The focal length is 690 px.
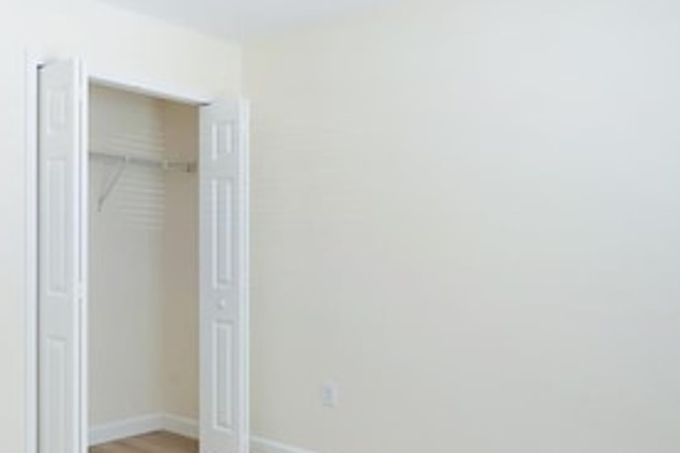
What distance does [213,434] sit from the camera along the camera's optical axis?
3853 millimetres

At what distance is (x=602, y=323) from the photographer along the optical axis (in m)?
3.12

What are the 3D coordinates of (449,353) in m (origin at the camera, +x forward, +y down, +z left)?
(3.45, 0.61, -0.48)

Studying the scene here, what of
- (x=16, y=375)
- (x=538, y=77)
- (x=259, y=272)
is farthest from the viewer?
(x=259, y=272)

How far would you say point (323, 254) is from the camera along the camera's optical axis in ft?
12.6

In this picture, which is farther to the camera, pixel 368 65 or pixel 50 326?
pixel 368 65

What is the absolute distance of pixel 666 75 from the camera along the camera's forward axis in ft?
9.99

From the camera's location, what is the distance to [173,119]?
465 centimetres

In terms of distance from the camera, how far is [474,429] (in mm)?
3356

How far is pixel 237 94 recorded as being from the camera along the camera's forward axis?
4.19m

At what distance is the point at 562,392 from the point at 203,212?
2046 mm

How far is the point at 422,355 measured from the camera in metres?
3.53

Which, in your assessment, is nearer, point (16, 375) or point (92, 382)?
point (16, 375)

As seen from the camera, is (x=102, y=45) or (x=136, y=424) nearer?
(x=102, y=45)

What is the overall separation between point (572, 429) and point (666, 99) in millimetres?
1348

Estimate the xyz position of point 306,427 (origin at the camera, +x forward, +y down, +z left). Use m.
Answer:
(3.86, 1.13, 0.20)

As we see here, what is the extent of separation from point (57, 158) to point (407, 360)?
1964 mm

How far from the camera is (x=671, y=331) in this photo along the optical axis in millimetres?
2984

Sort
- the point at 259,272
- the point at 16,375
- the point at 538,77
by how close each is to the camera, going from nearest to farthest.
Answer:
1. the point at 16,375
2. the point at 538,77
3. the point at 259,272

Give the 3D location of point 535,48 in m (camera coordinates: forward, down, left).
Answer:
(3.32, -0.75, -0.78)

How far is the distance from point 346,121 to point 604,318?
155 centimetres

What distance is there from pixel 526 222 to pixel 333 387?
1.29 meters

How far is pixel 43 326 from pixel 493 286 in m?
2.07
